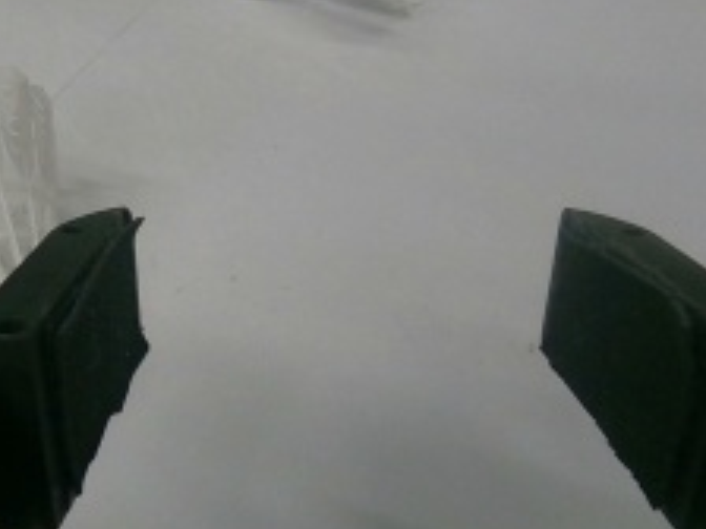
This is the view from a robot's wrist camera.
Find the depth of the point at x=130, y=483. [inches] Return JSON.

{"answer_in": 5.5}

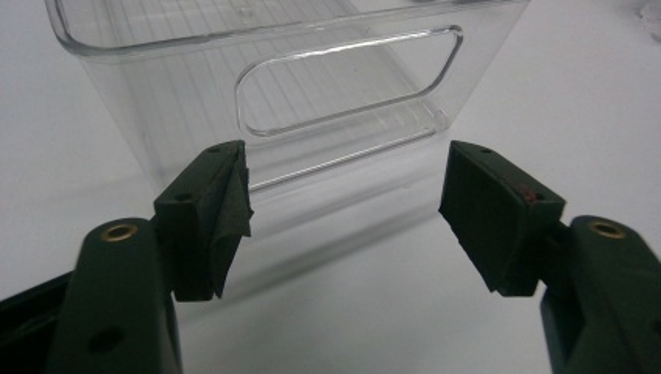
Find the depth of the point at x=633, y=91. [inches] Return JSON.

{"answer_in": 9.6}

